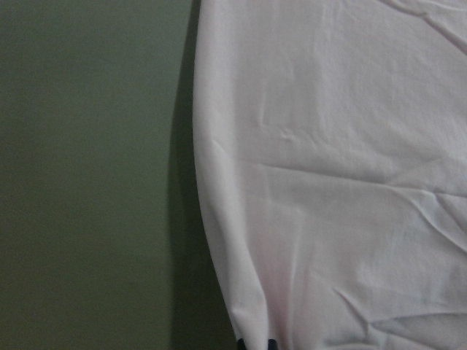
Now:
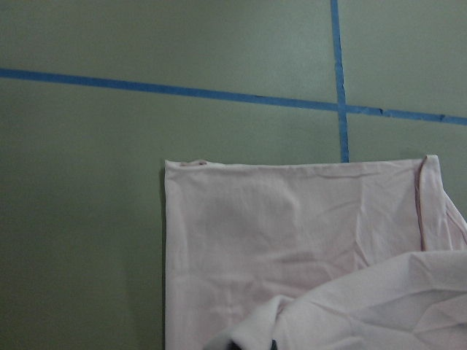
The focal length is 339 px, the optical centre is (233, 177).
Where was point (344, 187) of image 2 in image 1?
out of view
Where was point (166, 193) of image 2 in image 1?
out of view
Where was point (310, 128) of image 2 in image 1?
out of view
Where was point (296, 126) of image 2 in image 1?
out of view
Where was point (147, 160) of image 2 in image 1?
out of view
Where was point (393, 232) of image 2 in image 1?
out of view
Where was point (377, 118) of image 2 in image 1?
out of view
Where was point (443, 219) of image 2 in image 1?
out of view
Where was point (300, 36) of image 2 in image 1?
out of view
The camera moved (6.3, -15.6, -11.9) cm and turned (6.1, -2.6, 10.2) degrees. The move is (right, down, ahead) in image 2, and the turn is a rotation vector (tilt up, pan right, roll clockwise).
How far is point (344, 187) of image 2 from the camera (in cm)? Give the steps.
In image 1: out of view, so can't triangulate
Depth by eye ≈ 36.3 cm
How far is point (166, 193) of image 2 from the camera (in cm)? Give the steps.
In image 1: out of view, so can't triangulate
Depth by eye ≈ 33.4 cm
